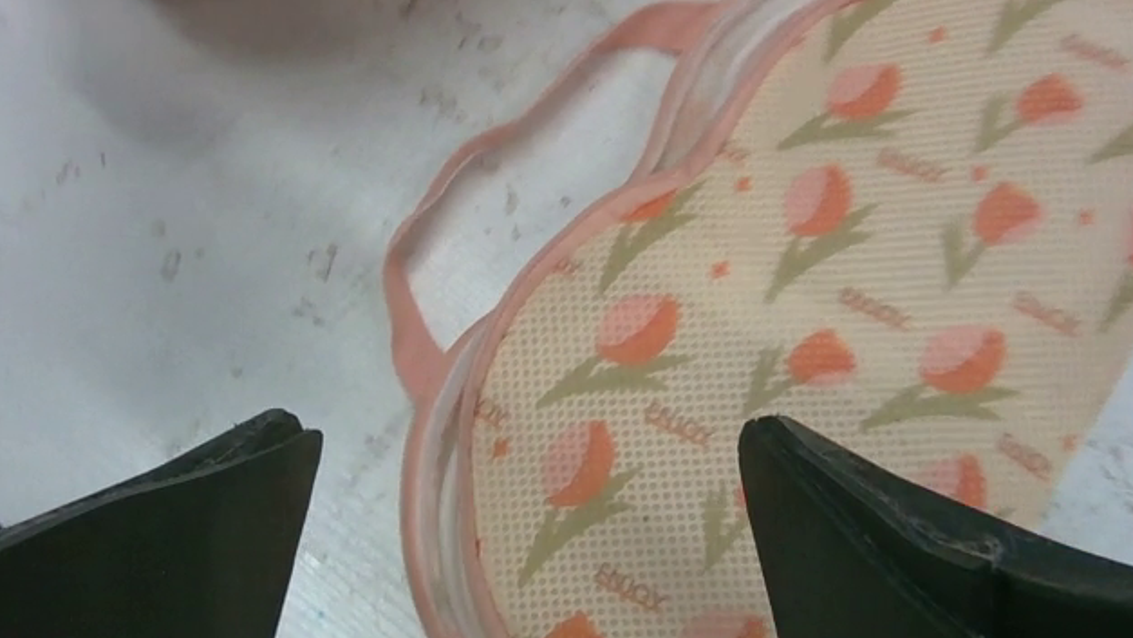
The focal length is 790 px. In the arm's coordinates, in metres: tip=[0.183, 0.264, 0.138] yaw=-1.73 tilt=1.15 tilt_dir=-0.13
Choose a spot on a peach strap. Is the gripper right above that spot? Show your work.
Peach strap: pixel (665, 26)
Spot straight below the gripper: (545, 478)
Gap right in the picture ~ 0.047 m
Gap up in the picture ~ 0.184 m
Picture right, in the arm's axes = (cos(yaw), sin(yaw)) = (cos(-1.73), sin(-1.73)) = (-0.159, -0.987)
Picture up, in the arm's axes = (-sin(yaw), cos(yaw)) = (0.987, -0.159)
Move = gap right * picture right + gap up * picture up = 0.047 * (-0.159, -0.987) + 0.184 * (0.987, -0.159) = (0.174, -0.076) m
Target = tip + move = (0.183, 0.264) + (0.174, -0.076) = (0.357, 0.188) m
Distance to move = sqrt(0.174**2 + (-0.076)**2) = 0.190 m
Lined up (within 0.02 m)? 0.190 >= 0.02, so no
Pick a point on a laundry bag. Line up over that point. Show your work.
Laundry bag: pixel (873, 259)
Spot straight below the gripper: (545, 478)
Gap right in the picture ~ 0.107 m
Gap up in the picture ~ 0.070 m
Picture right, in the arm's axes = (cos(yaw), sin(yaw)) = (cos(-1.73), sin(-1.73)) = (-0.159, -0.987)
Picture up, in the arm's axes = (-sin(yaw), cos(yaw)) = (0.987, -0.159)
Move = gap right * picture right + gap up * picture up = 0.107 * (-0.159, -0.987) + 0.070 * (0.987, -0.159) = (0.052, -0.117) m
Target = tip + move = (0.183, 0.264) + (0.052, -0.117) = (0.235, 0.147) m
Distance to move = sqrt(0.052**2 + (-0.117)**2) = 0.128 m
Lined up already (within 0.02 m)? 0.128 >= 0.02, so no
